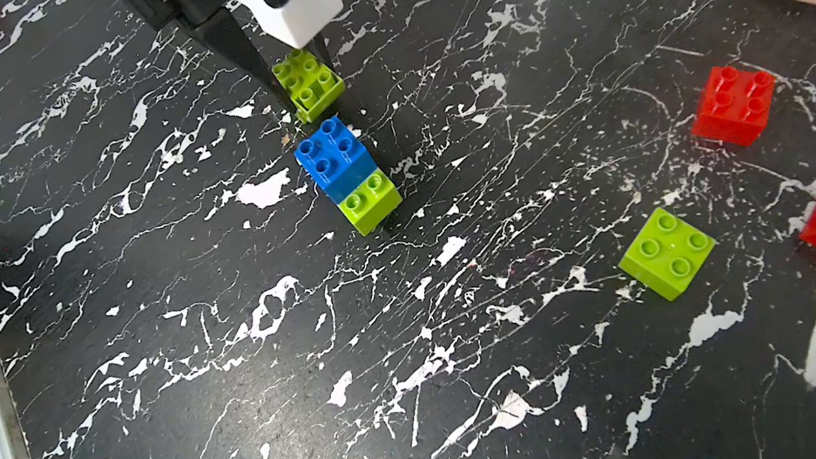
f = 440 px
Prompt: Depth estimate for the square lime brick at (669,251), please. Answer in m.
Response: 0.22 meters

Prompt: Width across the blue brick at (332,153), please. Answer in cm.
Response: 4 centimeters

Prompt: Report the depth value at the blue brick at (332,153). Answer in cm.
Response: 24 centimeters

